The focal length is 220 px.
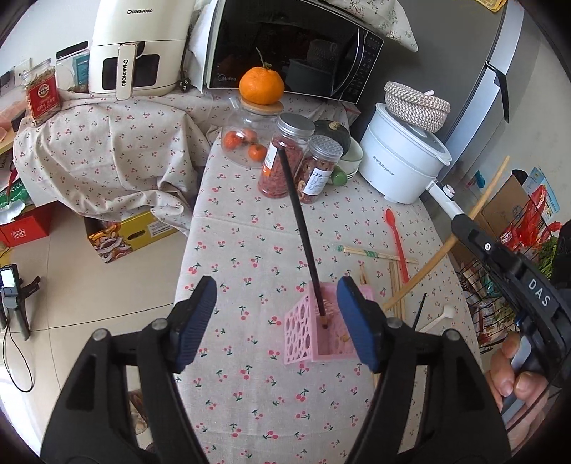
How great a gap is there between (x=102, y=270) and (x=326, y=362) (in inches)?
24.86

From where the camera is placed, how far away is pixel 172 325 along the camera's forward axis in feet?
0.236

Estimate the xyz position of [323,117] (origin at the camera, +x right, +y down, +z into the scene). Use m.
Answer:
(0.147, -0.333, 0.618)

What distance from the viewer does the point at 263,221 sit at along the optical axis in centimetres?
35.5

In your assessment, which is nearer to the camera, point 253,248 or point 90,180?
point 253,248

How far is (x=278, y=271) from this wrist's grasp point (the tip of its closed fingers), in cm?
18.0

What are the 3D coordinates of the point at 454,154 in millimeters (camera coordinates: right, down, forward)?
(539, -212, 476)

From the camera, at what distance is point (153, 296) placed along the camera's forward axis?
0.507 meters

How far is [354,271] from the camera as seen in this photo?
340 mm

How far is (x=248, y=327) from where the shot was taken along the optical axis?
0.810 feet

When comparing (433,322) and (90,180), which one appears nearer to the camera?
(433,322)

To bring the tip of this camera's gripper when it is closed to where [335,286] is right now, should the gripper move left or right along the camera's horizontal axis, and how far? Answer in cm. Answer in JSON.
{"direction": "right", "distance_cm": 5.8}

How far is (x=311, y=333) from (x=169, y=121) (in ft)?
1.482

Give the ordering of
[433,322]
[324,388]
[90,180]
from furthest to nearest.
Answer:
[90,180] > [433,322] > [324,388]

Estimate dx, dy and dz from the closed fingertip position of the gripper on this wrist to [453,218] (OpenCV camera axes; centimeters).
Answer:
(14.1, -3.9, 0.2)

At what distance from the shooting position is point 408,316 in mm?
305

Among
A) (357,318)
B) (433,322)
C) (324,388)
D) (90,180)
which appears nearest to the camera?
(357,318)

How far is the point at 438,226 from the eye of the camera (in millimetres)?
1055

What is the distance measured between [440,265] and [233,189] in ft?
1.614

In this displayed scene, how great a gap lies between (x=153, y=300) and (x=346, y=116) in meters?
0.845

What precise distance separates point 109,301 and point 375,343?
64.9 cm

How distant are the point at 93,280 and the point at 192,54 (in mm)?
655

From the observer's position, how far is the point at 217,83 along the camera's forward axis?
0.370 meters

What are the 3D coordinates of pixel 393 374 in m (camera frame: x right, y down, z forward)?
(0.037, 0.047, 0.049)

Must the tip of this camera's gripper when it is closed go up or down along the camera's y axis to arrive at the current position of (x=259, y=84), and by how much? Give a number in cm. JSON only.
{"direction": "up", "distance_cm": 27.0}

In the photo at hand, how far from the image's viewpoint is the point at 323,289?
0.200m

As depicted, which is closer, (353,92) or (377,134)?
(377,134)
